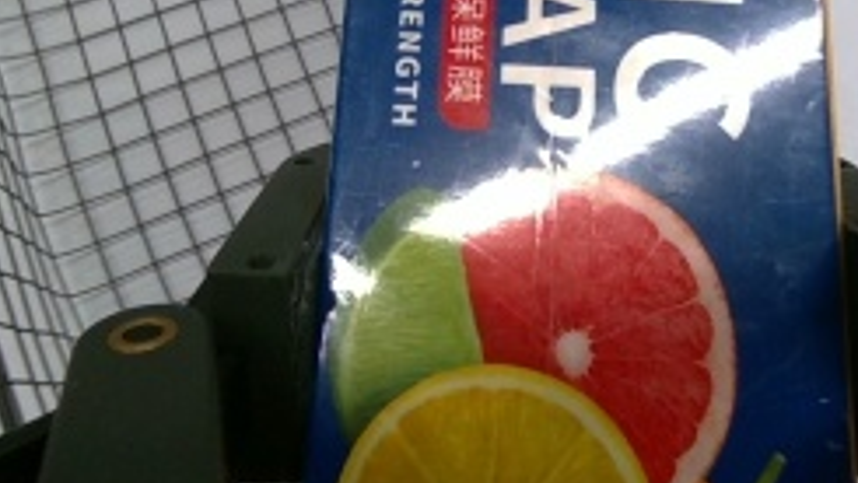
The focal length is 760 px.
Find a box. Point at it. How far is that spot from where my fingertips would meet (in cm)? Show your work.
Where the fingertips would meet: at (551, 199), depth ≈ 11.2 cm
Box: at (579, 439), depth ≈ 7.3 cm
Ahead = object depth - fingertip depth = 7.3 - 11.2 = -3.9 cm
Right of the fingertips ≈ -0.1 cm
Down from the fingertips ≈ 2.3 cm
Straight-line distance = √(ahead² + right² + down²) = √((-3.9)² + (-0.1)² + 2.3²) = 4.5 cm
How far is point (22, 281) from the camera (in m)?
0.234
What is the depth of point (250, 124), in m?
0.252
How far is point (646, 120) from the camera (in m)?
0.082
